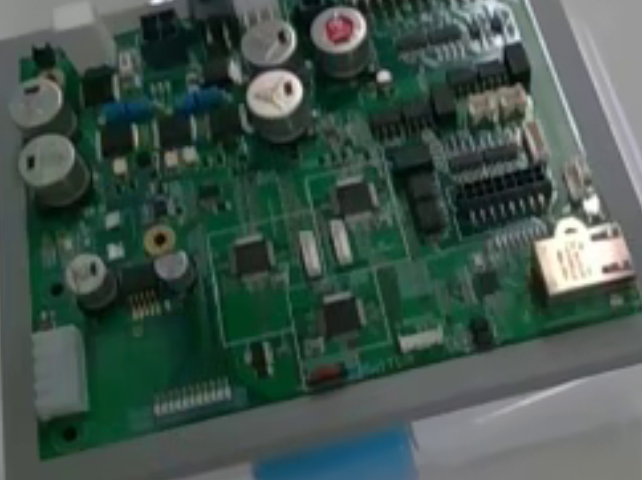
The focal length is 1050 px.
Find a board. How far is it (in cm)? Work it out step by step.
Pixel: (452, 179)
Edge pixels: (31, 248), (569, 116)
Apparent size = sqrt((569 - 31)**2 + (248 - 116)**2) = 554 px
True size ~ 16.9 cm
Distance = focal length * true size / apparent size = 1050 * 16.9 / 554 = 32.0 cm
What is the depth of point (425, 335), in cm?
28.8
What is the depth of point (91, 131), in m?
0.336
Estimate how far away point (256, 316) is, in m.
0.299
